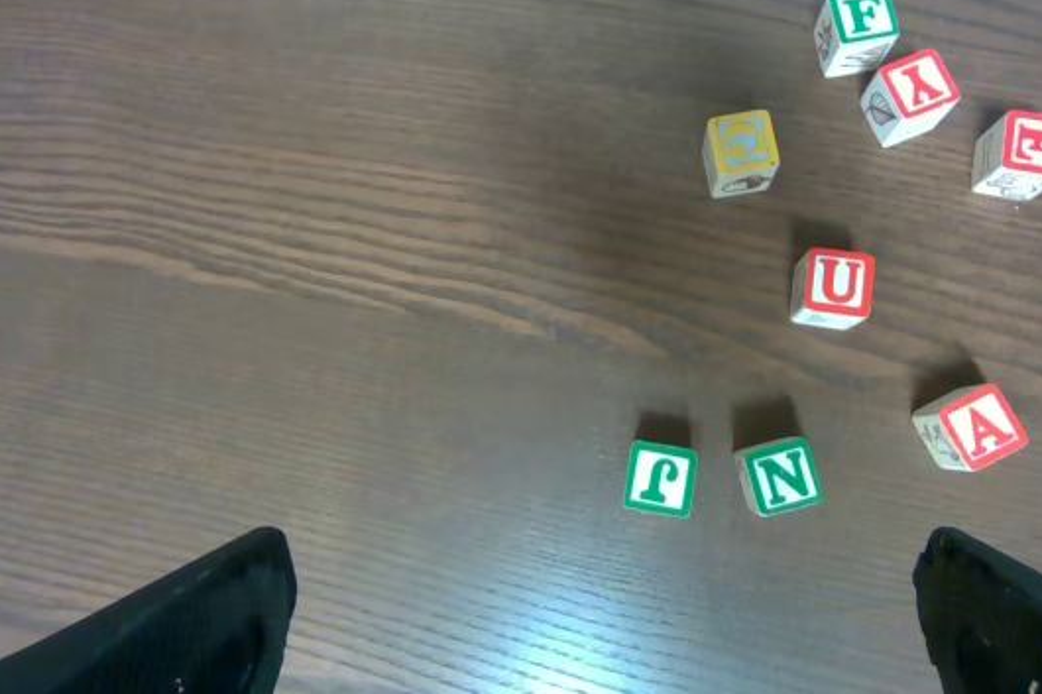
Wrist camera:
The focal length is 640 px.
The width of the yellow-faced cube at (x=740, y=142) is 1.4 inches.
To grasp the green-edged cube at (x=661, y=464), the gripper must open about 1.2 inches.
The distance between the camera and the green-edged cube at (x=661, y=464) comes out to 11.3 inches.
